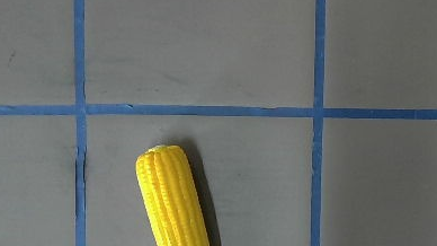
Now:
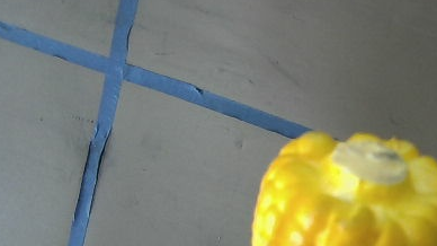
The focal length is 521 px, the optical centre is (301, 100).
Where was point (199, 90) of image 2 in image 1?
[130, 105]
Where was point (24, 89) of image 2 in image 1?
[30, 141]
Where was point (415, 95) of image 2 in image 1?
[245, 66]
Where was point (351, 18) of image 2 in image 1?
[198, 38]
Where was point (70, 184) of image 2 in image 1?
[69, 193]
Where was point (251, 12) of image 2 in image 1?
[146, 53]
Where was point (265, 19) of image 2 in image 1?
[154, 54]
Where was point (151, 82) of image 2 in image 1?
[102, 110]
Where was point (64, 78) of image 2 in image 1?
[52, 126]
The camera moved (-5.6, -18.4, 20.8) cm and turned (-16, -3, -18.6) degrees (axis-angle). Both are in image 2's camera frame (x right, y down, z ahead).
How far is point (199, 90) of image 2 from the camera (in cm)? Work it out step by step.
Same point in image 1: (130, 105)
Lens distortion: small
Corrected for the turn = (130, 105) rotated by (16, 3, 18.6) degrees = (183, -94)
Parallax in y = -94 - 90 = -184 px
Pixels from centre = -94 - 100 = -194 px
Depth = (focal length * move down - pixels from centre * move ahead) / parallax = (521 * (-18.4) - (-194) * 20.8) / (-184) = (-9586.4 - (-4035.2)) / (-184) = -5551.2 / (-184) = 30.2 cm
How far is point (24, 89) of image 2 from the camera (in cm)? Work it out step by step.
Same point in image 1: (30, 141)
Lens distortion: small
Corrected for the turn = (30, 141) rotated by (16, 3, 18.6) degrees = (78, -89)
Parallax in y = -89 - 89 = -178 px
Pixels from centre = -89 - 100 = -189 px
Depth = (focal length * move down - pixels from centre * move ahead) / parallax = (521 * (-18.4) - (-189) * 20.8) / (-178) = (-9586.4 - (-3931.2)) / (-178) = -5655.2 / (-178) = 31.8 cm
